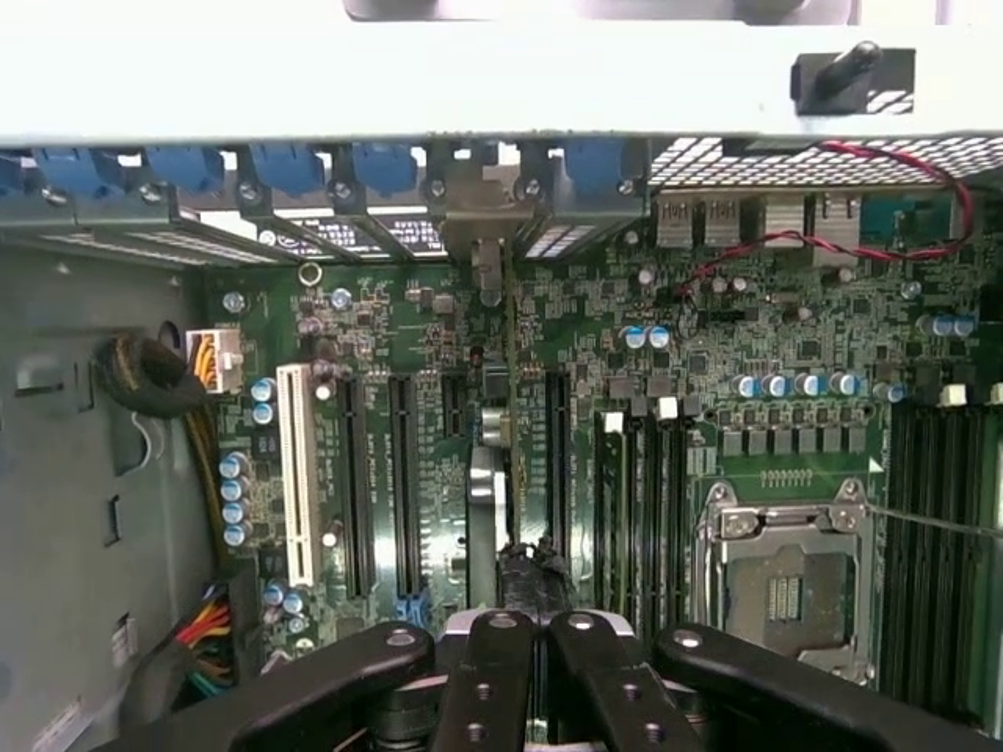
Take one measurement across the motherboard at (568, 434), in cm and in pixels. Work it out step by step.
Real span ~ 31.1 cm
Edges: (217, 408), (974, 466)
Apparent span = sqrt((974 - 217)**2 + (466 - 408)**2) = 759 px
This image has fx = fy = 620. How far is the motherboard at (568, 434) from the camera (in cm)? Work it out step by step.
Distance = focal length * real span / apparent span = 620 * 31.1 / 759 = 25.4 cm
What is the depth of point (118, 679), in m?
0.189
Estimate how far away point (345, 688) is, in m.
0.089
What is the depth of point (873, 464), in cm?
25.5
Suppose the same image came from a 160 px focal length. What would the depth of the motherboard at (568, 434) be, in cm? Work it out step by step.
Distance = focal length * real span / apparent span = 160 * 31.1 / 759 = 6.6 cm
